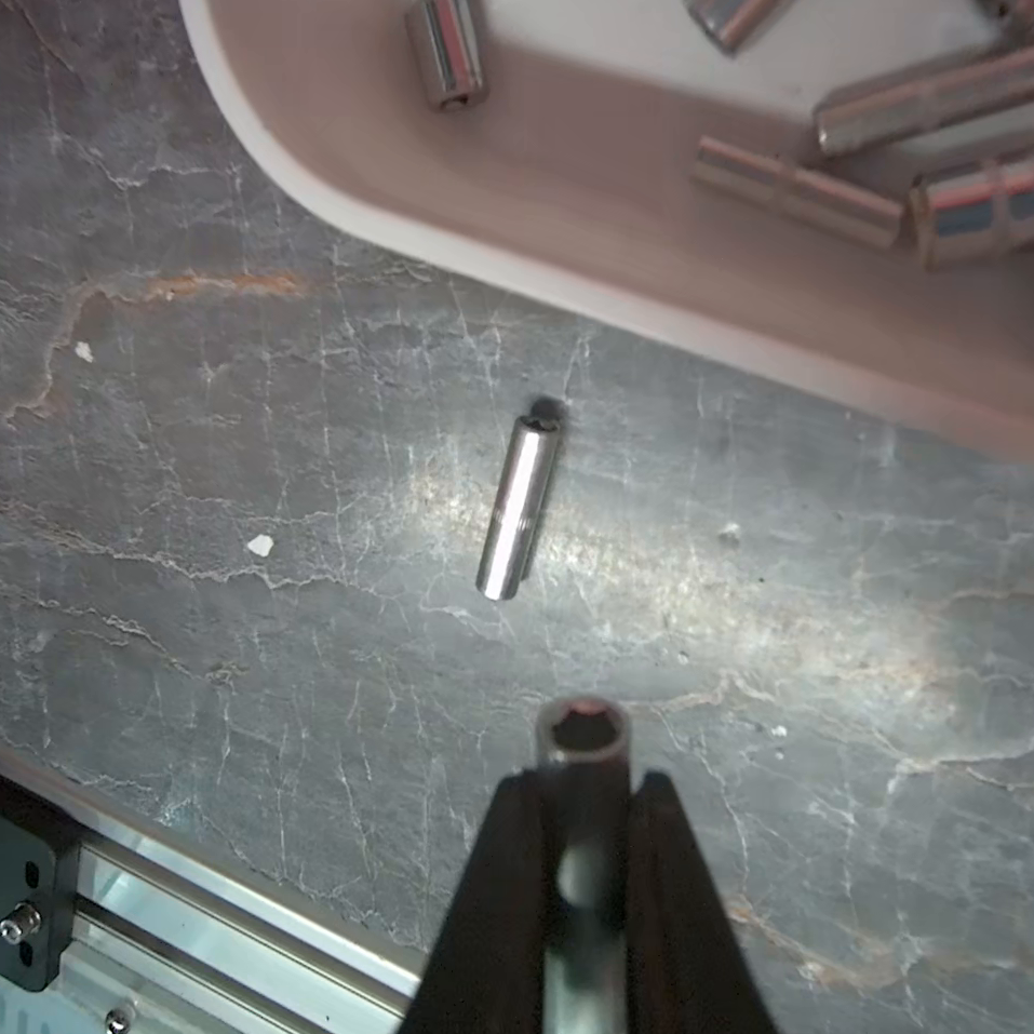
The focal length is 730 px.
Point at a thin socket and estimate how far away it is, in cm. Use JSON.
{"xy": [820, 200], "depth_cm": 16.2}
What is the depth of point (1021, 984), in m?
0.194
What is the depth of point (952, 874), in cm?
19.3
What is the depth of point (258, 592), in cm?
23.5
